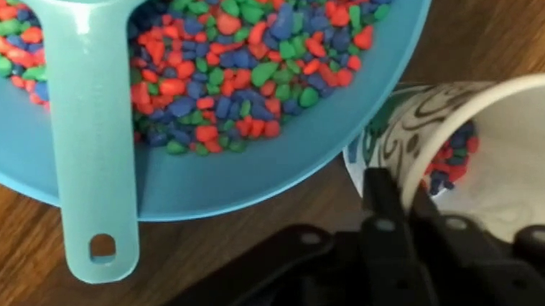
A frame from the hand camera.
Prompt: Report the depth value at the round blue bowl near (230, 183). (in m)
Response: ~0.191 m

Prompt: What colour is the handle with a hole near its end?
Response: Light turquoise

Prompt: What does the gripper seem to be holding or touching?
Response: The gripper appears to be holding a pale patterned cup by its rim.

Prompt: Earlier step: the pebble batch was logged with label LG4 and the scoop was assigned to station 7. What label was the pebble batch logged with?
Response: LG4

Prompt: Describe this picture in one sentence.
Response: A blue bowl of red, green and blue pebbles with a scoop resting over it sits on a wooden surface, next to a tilted cup with some pebbles inside and a black gripper.

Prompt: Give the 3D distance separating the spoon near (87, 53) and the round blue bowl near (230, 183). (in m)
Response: ~0.066 m

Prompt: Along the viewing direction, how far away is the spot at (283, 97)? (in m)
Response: ~0.197 m

